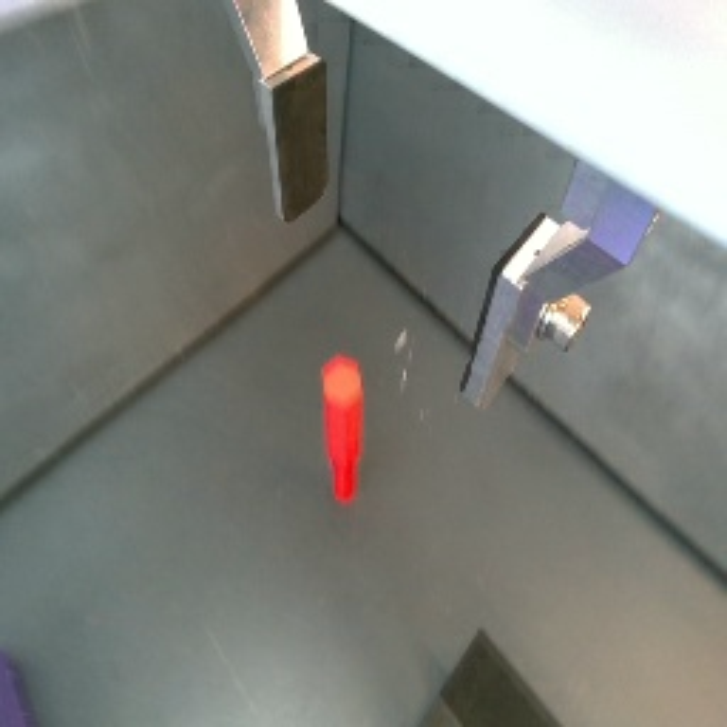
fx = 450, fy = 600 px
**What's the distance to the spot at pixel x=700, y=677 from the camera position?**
10.5in.

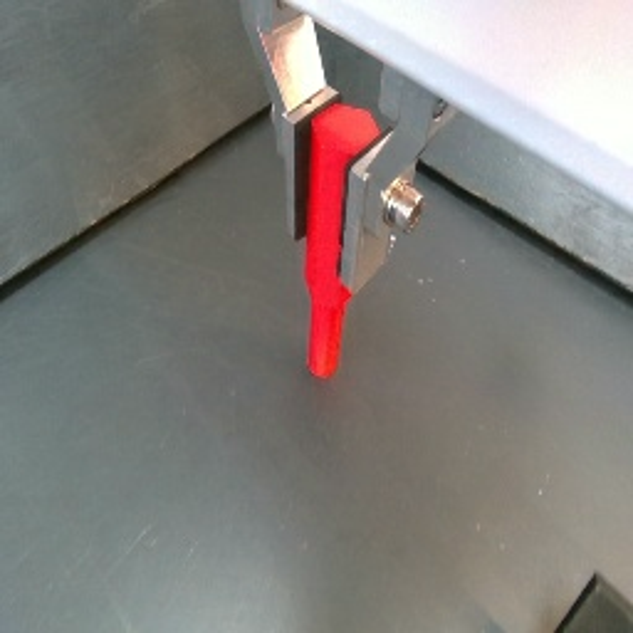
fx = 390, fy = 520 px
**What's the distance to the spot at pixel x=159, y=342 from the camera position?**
8.1in.

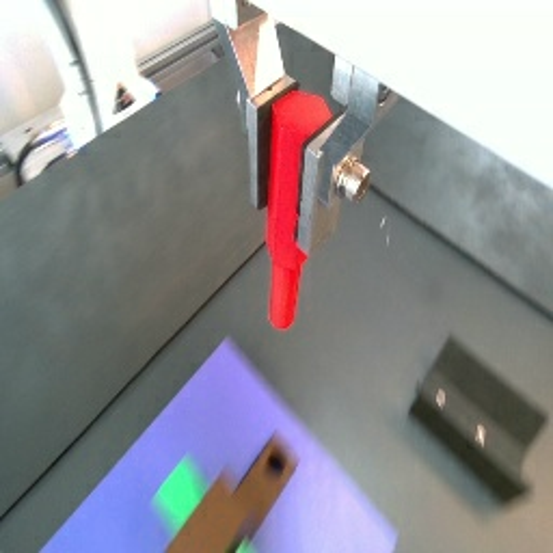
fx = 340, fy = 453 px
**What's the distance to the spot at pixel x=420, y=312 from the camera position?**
18.9in.

